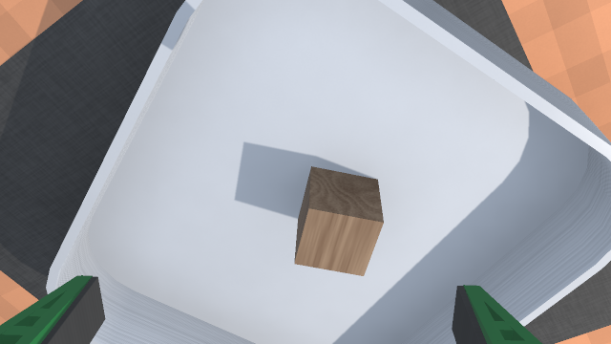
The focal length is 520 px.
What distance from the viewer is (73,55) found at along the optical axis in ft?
0.818

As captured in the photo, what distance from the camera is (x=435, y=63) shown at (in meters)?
0.241

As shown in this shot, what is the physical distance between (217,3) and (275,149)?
78 mm

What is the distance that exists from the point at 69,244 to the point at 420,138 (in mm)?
181

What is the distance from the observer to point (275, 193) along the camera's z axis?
28.6 cm

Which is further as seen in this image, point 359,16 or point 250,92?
point 250,92

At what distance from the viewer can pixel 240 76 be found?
9.79 inches

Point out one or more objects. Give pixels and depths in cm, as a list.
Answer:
- block (338, 222): 24.9 cm
- tray (347, 111): 25.7 cm

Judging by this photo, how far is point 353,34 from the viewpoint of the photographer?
23.5 centimetres

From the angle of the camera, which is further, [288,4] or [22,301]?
[22,301]

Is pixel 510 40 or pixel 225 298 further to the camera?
pixel 225 298

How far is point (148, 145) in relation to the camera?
0.893 ft

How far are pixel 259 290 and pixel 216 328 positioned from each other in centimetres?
4.6

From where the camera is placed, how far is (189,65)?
0.247 metres

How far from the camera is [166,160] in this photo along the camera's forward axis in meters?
0.277

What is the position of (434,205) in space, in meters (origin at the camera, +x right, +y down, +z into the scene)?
(0.071, 0.019, 0.286)

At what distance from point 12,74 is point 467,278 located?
27.4cm

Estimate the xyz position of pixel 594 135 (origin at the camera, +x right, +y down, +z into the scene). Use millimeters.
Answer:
(116, -15, 209)
